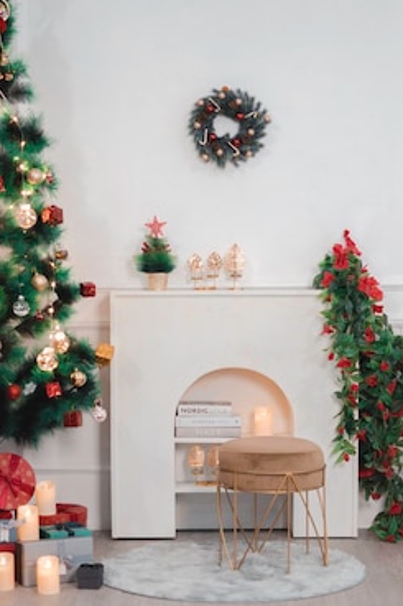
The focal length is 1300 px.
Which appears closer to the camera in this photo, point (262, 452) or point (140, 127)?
point (262, 452)

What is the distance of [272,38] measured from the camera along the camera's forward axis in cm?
580

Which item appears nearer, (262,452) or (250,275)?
(262,452)

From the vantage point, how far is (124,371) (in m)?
5.54

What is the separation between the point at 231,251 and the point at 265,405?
71 centimetres

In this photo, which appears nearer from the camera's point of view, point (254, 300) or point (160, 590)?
point (160, 590)

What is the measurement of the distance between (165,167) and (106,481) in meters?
1.43

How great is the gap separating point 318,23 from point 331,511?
2.15m

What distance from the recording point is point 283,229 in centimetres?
581

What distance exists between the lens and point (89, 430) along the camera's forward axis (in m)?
5.79

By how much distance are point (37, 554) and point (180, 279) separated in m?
1.52

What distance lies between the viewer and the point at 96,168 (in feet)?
19.1

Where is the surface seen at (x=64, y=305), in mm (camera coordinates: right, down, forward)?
(-569, 11, 5407)

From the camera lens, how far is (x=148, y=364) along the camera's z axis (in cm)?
554

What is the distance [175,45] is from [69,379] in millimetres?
1596

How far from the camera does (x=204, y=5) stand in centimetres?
581

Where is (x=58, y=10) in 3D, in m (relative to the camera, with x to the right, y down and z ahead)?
(-0.64, -1.30, 5.81)

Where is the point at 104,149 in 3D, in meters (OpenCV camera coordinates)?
(-0.43, -0.69, 5.82)

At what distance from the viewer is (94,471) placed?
19.0 feet

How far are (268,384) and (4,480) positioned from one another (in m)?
1.27

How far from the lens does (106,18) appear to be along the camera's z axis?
19.1ft
